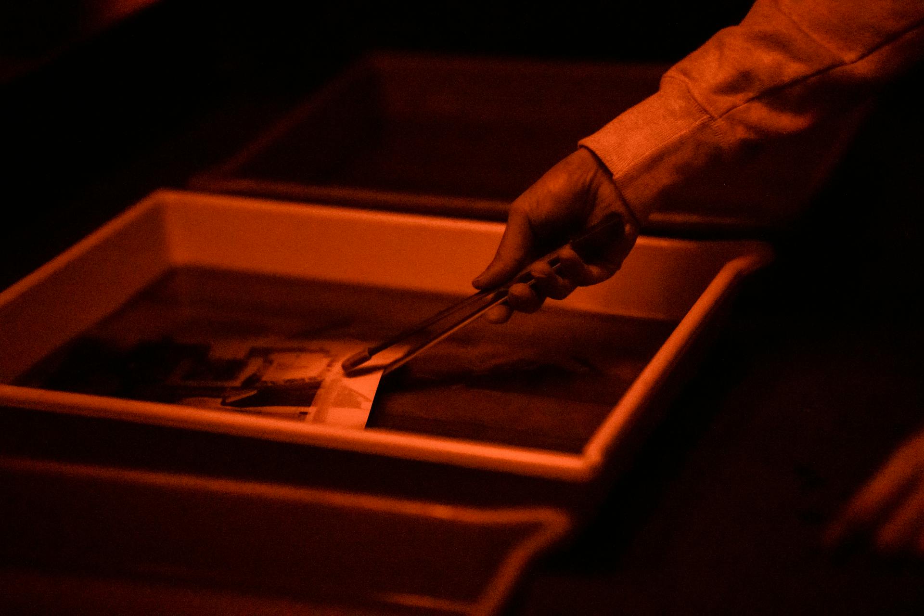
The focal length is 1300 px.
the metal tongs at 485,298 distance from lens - 798 millimetres
